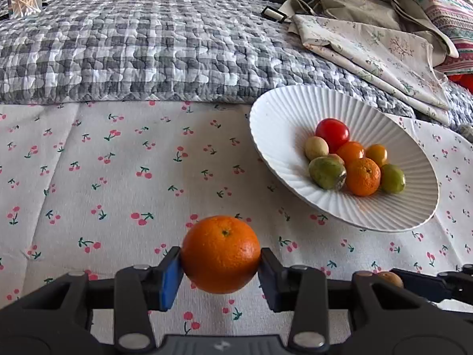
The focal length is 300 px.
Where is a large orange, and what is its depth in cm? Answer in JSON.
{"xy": [221, 247], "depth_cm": 13.1}
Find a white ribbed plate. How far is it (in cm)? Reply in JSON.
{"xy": [285, 114], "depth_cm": 32.1}
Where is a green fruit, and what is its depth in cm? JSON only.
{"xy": [328, 172], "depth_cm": 25.1}
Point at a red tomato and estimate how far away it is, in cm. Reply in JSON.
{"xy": [332, 131], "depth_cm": 30.1}
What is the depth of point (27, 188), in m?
0.229
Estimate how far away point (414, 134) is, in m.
0.377
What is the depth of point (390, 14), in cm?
54.9
